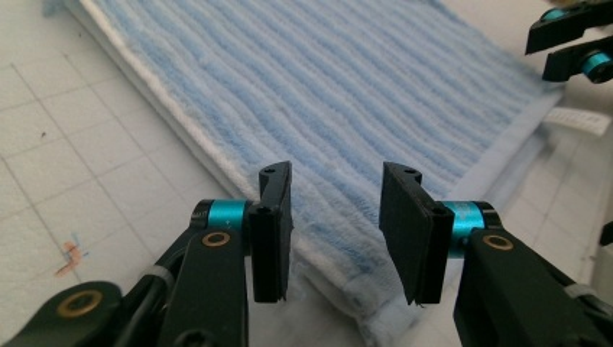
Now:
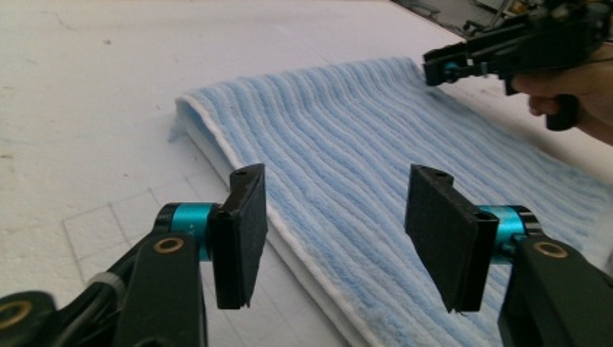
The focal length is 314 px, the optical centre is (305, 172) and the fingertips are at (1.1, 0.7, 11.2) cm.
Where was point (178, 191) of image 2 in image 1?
[53, 68]
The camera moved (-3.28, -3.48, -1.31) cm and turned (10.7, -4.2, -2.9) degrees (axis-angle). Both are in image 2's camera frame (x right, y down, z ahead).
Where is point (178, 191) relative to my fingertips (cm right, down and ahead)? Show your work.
Same point in image 1: (53, 68)
Lens distortion: small
Without the rotation = (53, 68) rotated by (-10.7, 4.2, 2.9) degrees = (102, 123)
Parallax in x = 102 - 178 = -76 px
Pixels from centre = 102 - 305 = -203 px
Depth = (focal length · move right - pixels from centre · move ahead) / parallax = (314 · (-3.28) - (-203) · (-1.31)) / (-76) = (-1029.92 - 265.93) / (-76) = -1295.85 / (-76) = 17.1 cm
Right of the camera = (x - centre x) · depth / focal length = (178 - 305) · 17.1 / 314 = -6.9 cm
Down from the camera = (y - centre y) · depth / focal length = (191 - 172) · 17.1 / 314 = 1.0 cm
Offset = (right, down, depth) - fingertips = (-6.9, 1.0, 17.1) - (1.1, 0.7, 11.2) = (-8.0, 0.3, 5.9) cm
Between the fingers? no
